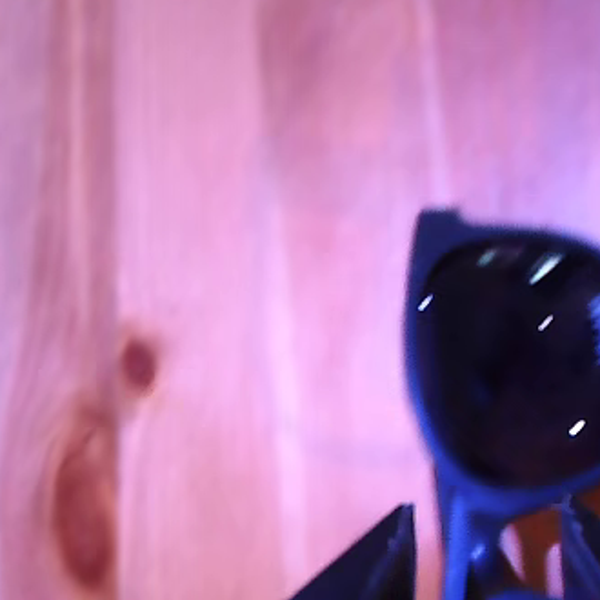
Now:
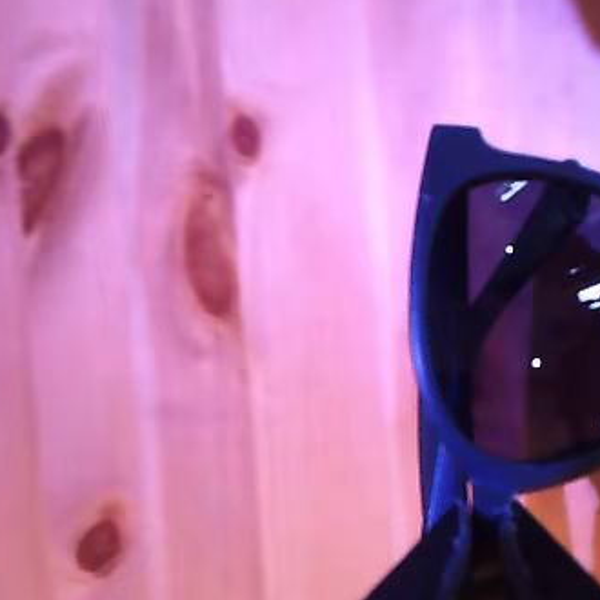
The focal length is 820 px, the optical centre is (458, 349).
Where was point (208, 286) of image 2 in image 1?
[78, 548]
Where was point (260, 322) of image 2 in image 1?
[140, 594]
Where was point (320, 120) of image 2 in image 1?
[227, 344]
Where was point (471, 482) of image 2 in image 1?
moved
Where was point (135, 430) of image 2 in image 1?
out of view
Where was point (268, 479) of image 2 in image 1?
out of view
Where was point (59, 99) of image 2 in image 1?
out of view
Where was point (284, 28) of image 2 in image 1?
[190, 243]
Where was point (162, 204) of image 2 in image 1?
[34, 446]
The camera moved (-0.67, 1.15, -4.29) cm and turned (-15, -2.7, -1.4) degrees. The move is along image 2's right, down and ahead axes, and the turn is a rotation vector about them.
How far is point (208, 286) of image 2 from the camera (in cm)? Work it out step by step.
Match in image 1: (78, 548)
Lens distortion: small
With the camera's turn undone = (78, 548) rotated by (15, 2.7, 1.4) degrees = (131, 319)
Shift in x = 131 - 208 = -77 px
Pixels from centre = 131 - 458 = -327 px
Depth = (focal length × move right - pixels from centre × move ahead) / shift = (820 × (-0.67) - (-327) × (-4.29)) / (-77) = (-549.4 - 1402.83) / (-77) = -1952.23 / (-77) = 25.4 cm
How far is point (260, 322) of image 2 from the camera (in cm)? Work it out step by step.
Match in image 1: (140, 594)
Lens distortion: small
With the camera's turn undone = (140, 594) rotated by (15, 2.7, 1.4) degrees = (193, 363)
Shift in x = 193 - 260 = -67 px
Pixels from centre = 193 - 458 = -265 px
Depth = (focal length × move right - pixels from centre × move ahead) / shift = (820 × (-0.67) - (-265) × (-4.29)) / (-67) = (-549.4 - 1136.85) / (-67) = -1686.25 / (-67) = 25.2 cm
